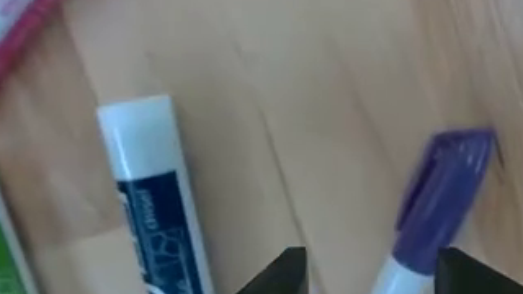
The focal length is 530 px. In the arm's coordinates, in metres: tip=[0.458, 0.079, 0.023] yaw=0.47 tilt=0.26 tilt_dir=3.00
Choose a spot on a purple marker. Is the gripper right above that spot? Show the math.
Purple marker: pixel (404, 265)
Spot straight below the gripper: (385, 222)
Error right in the picture ≈ 0.006 m
Error up in the picture ≈ -0.008 m
Picture right, in the arm's axes = (cos(yaw), sin(yaw)) = (cos(0.47), sin(0.47)) = (0.892, 0.453)
Picture up, in the arm's axes = (-sin(yaw), cos(yaw)) = (-0.453, 0.892)
Move = error right × picture right + error up × picture up = 0.006 × (0.892, 0.453) + (-0.008) × (-0.453, 0.892) = (0.009, -0.004) m
Target = tip + move = (0.458, 0.079) + (0.009, -0.004) = (0.467, 0.075) m
Length of the move = √(0.009² + (-0.004)²) = 0.010 m
Lined up (within 0.02 m)? 0.010 < 0.02, so yes
